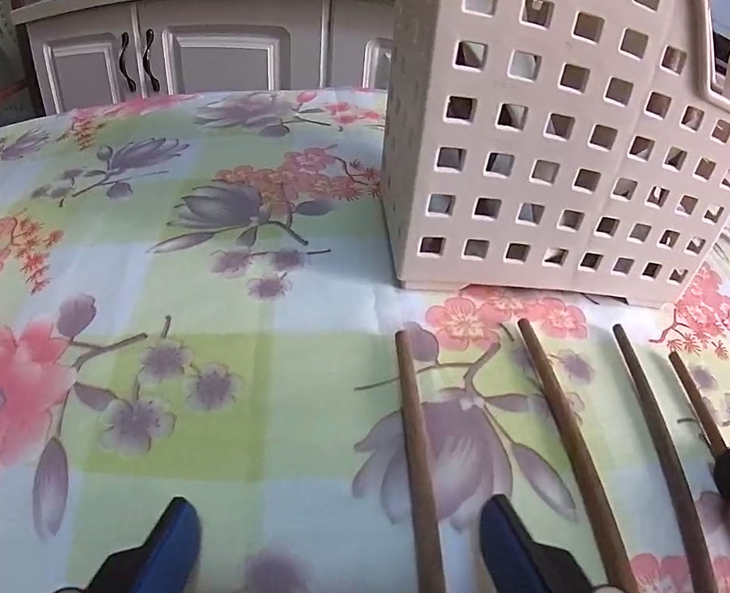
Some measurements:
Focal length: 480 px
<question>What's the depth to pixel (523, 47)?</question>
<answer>12.4 cm</answer>
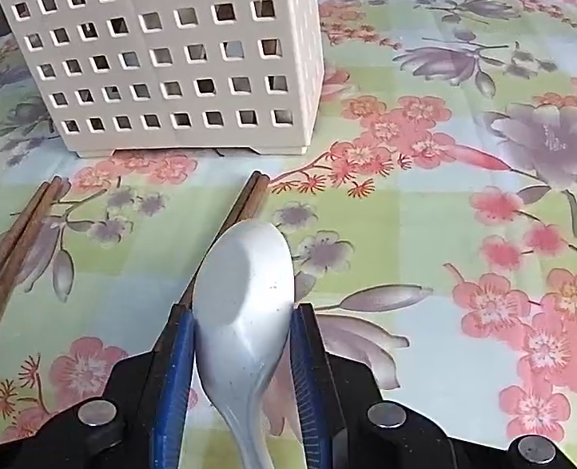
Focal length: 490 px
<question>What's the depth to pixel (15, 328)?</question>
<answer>18.5 cm</answer>
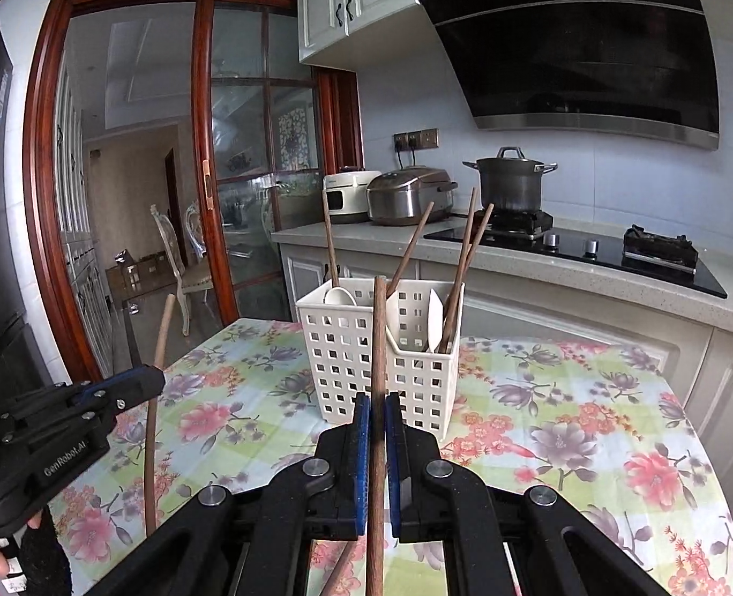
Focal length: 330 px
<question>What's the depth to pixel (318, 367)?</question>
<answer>33.4 cm</answer>
